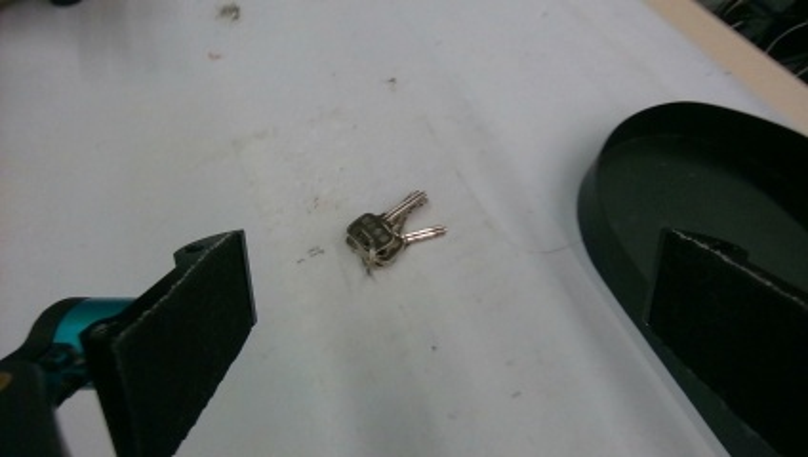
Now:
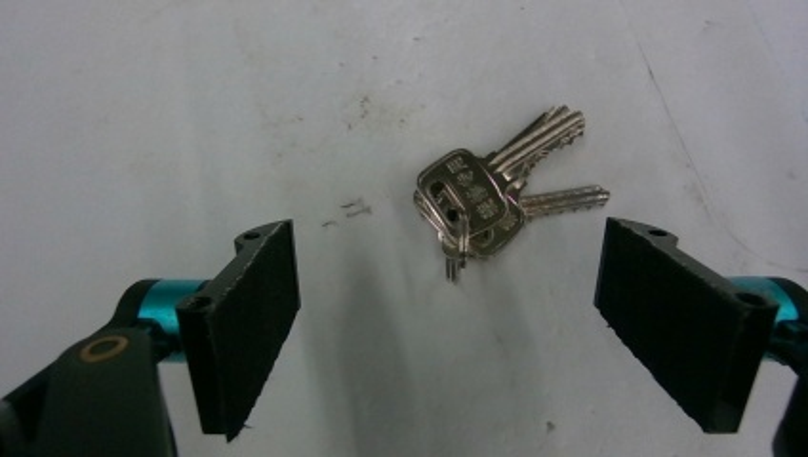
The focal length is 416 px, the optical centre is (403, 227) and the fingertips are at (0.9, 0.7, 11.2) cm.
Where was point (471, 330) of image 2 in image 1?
[385, 304]
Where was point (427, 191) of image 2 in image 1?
[353, 234]
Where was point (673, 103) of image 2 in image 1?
[471, 186]
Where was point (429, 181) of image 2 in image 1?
[353, 229]
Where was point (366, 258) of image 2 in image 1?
[324, 275]
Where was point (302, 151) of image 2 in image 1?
[282, 226]
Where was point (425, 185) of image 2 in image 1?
[352, 231]
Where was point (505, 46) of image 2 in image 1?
[386, 168]
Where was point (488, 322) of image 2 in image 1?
[394, 299]
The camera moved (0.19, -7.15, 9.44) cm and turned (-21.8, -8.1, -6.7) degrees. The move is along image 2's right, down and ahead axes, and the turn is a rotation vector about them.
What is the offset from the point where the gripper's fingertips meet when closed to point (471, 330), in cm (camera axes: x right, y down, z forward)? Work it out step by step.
Match in image 1: (385, 304)
Lens distortion: small
Corrected for the turn = (385, 304) rotated by (21.8, 8.1, 6.7) degrees = (445, 145)
Shift in y = 145 − 330 = -185 px
Pixels from centre = 145 − 227 = -82 px
Depth = (focal length × move down − pixels from centre × move ahead) / shift = (416 × (-7.15) − (-82) × 9.44) / (-185) = (-2974.4 − (-774.08)) / (-185) = -2200.32 / (-185) = 11.9 cm
Right of the camera = (x − centre x) × depth / focal length = (471 − 403) × 11.9 / 416 = 1.9 cm
Down from the camera = (y − centre y) × depth / focal length = (330 − 227) × 11.9 / 416 = 2.9 cm
From the fingertips = (right, down, depth) − fingertips = (1.9, 2.9, 11.9) − (0.9, 0.7, 11.2) = (1.0, 2.2, 0.7) cm
Is that point where the fingertips would close? no
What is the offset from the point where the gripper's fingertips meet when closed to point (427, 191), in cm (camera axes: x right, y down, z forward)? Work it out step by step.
Match in image 1: (353, 234)
Lens distortion: small
Corrected for the turn = (353, 234) rotated by (21.8, 8.1, 6.7) degrees = (420, 66)
Shift in y = 66 − 191 = -125 px
Pixels from centre = 66 − 227 = -161 px
Depth = (focal length × move down − pixels from centre × move ahead) / shift = (416 × (-7.15) − (-161) × 9.44) / (-125) = (-2974.4 − (-1519.84)) / (-125) = -1454.56 / (-125) = 11.6 cm
Right of the camera = (x − centre x) × depth / focal length = (427 − 403) × 11.6 / 416 = 0.7 cm
Down from the camera = (y − centre y) × depth / focal length = (191 − 227) × 11.6 / 416 = -1.0 cm
From the fingertips = (right, down, depth) − fingertips = (0.7, -1.0, 11.6) − (0.9, 0.7, 11.2) = (-0.2, -1.7, 0.4) cm
Is that point where the fingertips would close? maybe
